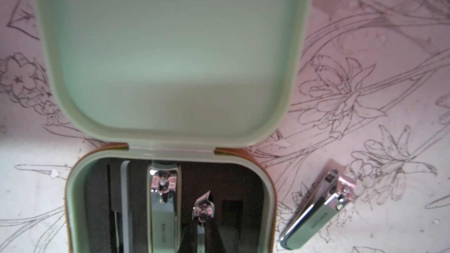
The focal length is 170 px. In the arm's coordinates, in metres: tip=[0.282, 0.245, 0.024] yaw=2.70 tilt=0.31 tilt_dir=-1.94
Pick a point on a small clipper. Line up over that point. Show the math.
Small clipper: at (202, 208)
Spot straight below the gripper: (202, 226)
Offset right in the image ≈ 0.001 m
Offset up in the image ≈ 0.010 m
Image right, in the arm's axes = (cos(yaw), sin(yaw)) = (cos(2.70), sin(2.70)) = (-0.904, 0.427)
Image up, in the arm's axes = (-sin(yaw), cos(yaw)) = (-0.427, -0.904)
Move = offset right × image right + offset up × image up = 0.001 × (-0.904, 0.427) + 0.010 × (-0.427, -0.904) = (-0.005, -0.009) m
New position = tip + move = (0.282, 0.245) + (-0.005, -0.009) = (0.277, 0.236) m
Distance to move = √((-0.005)² + (-0.009)²) = 0.010 m
Lined up to begin with (within 0.02 m)? 0.010 < 0.02, so yes
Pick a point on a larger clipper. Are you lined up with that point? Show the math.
Larger clipper: at (163, 220)
Spot straight below the gripper: (202, 226)
Offset right in the image ≈ -0.021 m
Offset up in the image ≈ 0.004 m
Image right, in the arm's axes = (cos(yaw), sin(yaw)) = (cos(2.70), sin(2.70)) = (-0.904, 0.427)
Image up, in the arm's axes = (-sin(yaw), cos(yaw)) = (-0.427, -0.904)
Move = offset right × image right + offset up × image up = -0.021 × (-0.904, 0.427) + 0.004 × (-0.427, -0.904) = (0.017, -0.013) m
New position = tip + move = (0.282, 0.245) + (0.017, -0.013) = (0.299, 0.232) m
Distance to move = √(0.017² + (-0.013)²) = 0.021 m
Lined up (within 0.02 m)? 0.021 ≥ 0.02, so no
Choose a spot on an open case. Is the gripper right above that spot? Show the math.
Open case: at (269, 193)
Spot straight below the gripper: (202, 226)
Offset right in the image ≈ 0.035 m
Offset up in the image ≈ 0.021 m
Image right, in the arm's axes = (cos(yaw), sin(yaw)) = (cos(2.70), sin(2.70)) = (-0.904, 0.427)
Image up, in the arm's axes = (-sin(yaw), cos(yaw)) = (-0.427, -0.904)
Move = offset right × image right + offset up × image up = 0.035 × (-0.904, 0.427) + 0.021 × (-0.427, -0.904) = (-0.041, -0.004) m
New position = tip + move = (0.282, 0.245) + (-0.041, -0.004) = (0.241, 0.241) m
Distance to move = √((-0.041)² + (-0.004)²) = 0.041 m
Lined up (within 0.02 m)? 0.041 ≥ 0.02, so no
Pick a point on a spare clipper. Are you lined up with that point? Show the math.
Spare clipper: at (315, 211)
Spot straight below the gripper: (202, 226)
Offset right in the image ≈ 0.067 m
Offset up in the image ≈ 0.006 m
Image right, in the arm's axes = (cos(yaw), sin(yaw)) = (cos(2.70), sin(2.70)) = (-0.904, 0.427)
Image up, in the arm's axes = (-sin(yaw), cos(yaw)) = (-0.427, -0.904)
Move = offset right × image right + offset up × image up = 0.067 × (-0.904, 0.427) + 0.006 × (-0.427, -0.904) = (-0.063, 0.023) m
New position = tip + move = (0.282, 0.245) + (-0.063, 0.023) = (0.219, 0.268) m
Distance to move = √((-0.063)² + 0.023²) = 0.067 m
Lined up (within 0.02 m)? 0.067 ≥ 0.02, so no
